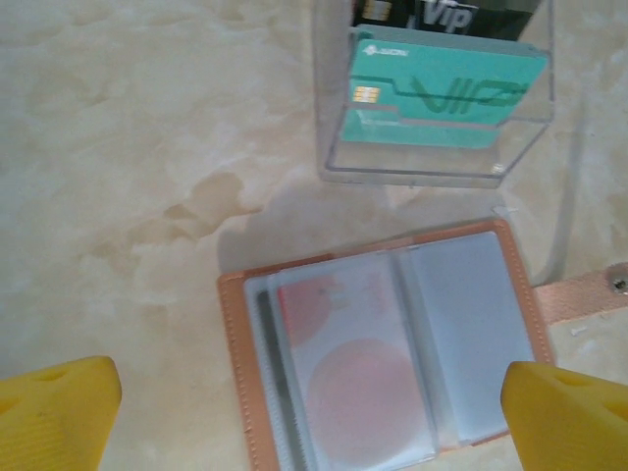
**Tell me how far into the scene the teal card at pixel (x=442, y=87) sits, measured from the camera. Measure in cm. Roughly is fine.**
18

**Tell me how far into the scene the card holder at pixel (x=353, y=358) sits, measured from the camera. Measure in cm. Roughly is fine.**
17

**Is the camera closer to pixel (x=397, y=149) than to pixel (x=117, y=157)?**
no

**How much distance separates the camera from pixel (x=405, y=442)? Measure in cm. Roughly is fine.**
17

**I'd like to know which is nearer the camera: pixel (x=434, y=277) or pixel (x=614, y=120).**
pixel (x=434, y=277)

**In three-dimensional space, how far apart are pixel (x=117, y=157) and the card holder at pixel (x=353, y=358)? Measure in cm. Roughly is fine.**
15

